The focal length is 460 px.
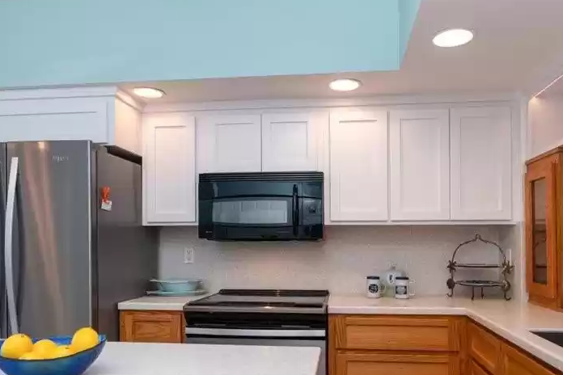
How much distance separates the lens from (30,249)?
2491mm

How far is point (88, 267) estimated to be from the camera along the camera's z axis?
8.11 ft

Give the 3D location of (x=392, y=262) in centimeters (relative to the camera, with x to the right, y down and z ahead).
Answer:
(77, 54, 310)

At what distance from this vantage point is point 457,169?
2.87 metres

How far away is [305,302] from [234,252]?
81 centimetres

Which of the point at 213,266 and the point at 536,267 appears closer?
the point at 536,267

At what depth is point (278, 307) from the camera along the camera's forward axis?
8.25 ft

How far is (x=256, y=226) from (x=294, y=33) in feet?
3.69

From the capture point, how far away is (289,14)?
8.89ft

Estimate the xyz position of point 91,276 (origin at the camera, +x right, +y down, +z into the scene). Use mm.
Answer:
(-1024, 511, 2473)

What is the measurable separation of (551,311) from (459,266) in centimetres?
78

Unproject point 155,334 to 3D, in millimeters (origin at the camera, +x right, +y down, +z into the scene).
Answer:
(-732, 882, 2602)

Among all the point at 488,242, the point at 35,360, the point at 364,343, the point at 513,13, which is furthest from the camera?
the point at 488,242

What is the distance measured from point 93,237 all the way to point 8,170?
1.93 ft

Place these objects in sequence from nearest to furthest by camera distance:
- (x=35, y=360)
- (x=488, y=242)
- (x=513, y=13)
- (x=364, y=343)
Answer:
(x=35, y=360) < (x=513, y=13) < (x=364, y=343) < (x=488, y=242)

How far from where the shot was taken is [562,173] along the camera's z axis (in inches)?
89.4

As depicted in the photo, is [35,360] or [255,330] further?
[255,330]

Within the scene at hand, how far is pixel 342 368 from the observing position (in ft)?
7.92

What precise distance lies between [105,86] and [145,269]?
1.16 m

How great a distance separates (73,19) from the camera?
289 cm

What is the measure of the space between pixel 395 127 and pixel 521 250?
42.3 inches

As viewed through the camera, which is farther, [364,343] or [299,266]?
[299,266]

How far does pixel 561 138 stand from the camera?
2.61m
